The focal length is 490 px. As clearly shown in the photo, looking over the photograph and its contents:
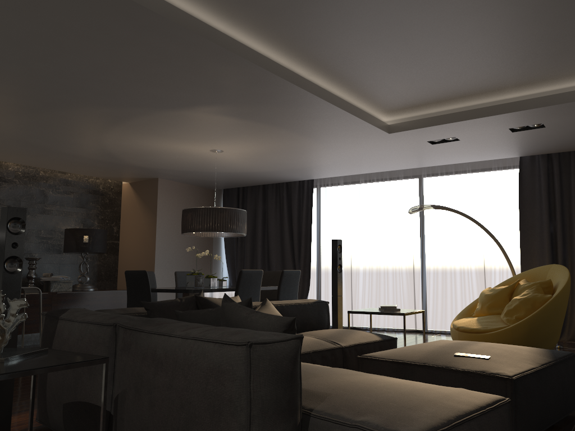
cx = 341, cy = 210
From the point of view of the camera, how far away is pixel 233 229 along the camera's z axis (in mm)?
5990

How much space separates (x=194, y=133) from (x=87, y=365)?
3915 millimetres

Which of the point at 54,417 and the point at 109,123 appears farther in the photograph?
the point at 109,123

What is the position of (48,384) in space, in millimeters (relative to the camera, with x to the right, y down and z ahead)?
(-1663, 986, 2794)

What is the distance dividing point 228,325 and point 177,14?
2.06 m

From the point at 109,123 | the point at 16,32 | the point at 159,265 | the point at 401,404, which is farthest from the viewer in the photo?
the point at 159,265

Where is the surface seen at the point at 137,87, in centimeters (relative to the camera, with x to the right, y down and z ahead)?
(-174, -105, 420)

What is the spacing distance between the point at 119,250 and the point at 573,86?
7.34m

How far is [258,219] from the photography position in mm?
8949

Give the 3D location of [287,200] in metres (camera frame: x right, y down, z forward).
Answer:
(-0.97, -0.18, 8.82)

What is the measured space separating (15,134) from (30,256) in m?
2.45

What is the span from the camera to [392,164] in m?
7.24

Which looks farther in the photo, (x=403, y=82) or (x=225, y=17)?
(x=403, y=82)

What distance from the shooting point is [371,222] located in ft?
27.1

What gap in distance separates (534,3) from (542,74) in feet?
4.28

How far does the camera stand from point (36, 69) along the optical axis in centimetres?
384

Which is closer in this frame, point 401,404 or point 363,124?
point 401,404

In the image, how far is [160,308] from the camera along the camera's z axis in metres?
3.35

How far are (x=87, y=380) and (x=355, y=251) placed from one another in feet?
19.8

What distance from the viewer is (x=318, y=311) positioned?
4556 mm

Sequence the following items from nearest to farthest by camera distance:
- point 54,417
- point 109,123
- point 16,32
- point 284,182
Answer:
1. point 54,417
2. point 16,32
3. point 109,123
4. point 284,182

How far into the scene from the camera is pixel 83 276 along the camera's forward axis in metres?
7.59

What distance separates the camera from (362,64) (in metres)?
4.23
